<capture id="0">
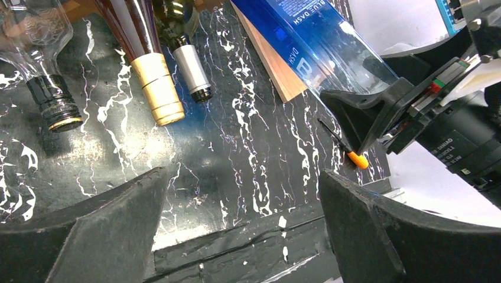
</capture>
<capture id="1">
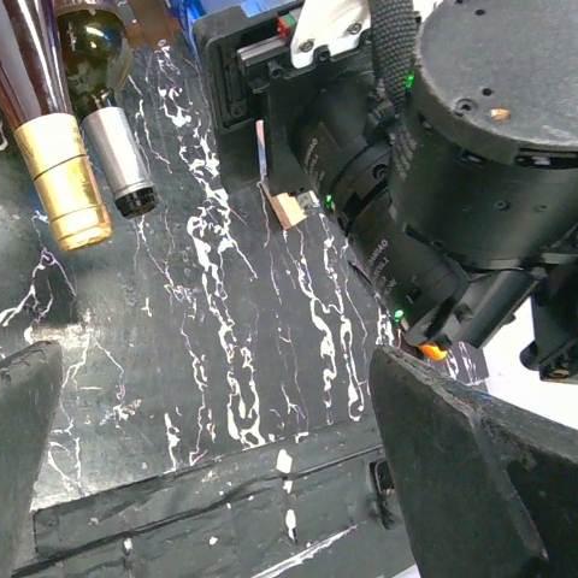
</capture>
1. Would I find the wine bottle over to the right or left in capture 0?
left
